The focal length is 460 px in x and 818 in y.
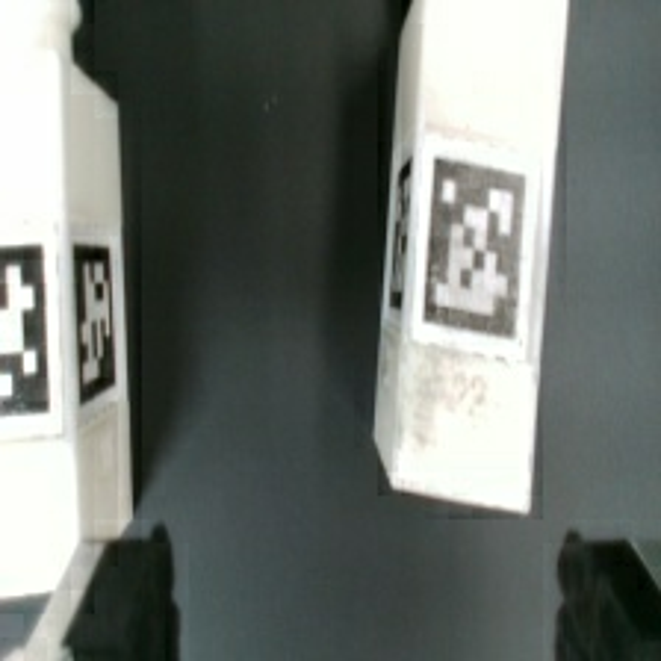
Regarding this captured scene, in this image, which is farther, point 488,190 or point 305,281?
point 305,281

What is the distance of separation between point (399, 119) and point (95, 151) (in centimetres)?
7.3

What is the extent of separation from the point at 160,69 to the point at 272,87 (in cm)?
2.9

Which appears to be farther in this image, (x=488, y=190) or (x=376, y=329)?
(x=376, y=329)

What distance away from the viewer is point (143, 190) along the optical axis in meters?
0.125

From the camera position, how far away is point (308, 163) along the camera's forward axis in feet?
0.415

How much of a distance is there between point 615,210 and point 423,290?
70mm

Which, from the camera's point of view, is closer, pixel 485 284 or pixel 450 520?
pixel 485 284

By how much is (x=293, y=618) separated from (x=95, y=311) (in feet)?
0.226

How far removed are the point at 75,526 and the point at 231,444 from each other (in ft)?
0.132

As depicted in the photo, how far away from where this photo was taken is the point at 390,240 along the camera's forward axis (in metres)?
0.122

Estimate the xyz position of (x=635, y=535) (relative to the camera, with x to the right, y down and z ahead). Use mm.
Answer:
(87, 34, 135)

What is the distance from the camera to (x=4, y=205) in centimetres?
9.3

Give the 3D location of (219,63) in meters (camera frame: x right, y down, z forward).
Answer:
(-0.031, -0.039, 0.124)

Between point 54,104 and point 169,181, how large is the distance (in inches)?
1.33

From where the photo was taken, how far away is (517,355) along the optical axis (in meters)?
0.098

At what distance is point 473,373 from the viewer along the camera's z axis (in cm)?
9.8

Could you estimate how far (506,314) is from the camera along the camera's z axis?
0.322 feet

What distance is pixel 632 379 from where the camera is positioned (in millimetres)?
133

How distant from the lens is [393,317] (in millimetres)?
110

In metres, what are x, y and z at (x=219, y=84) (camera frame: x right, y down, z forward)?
(-0.031, -0.036, 0.125)
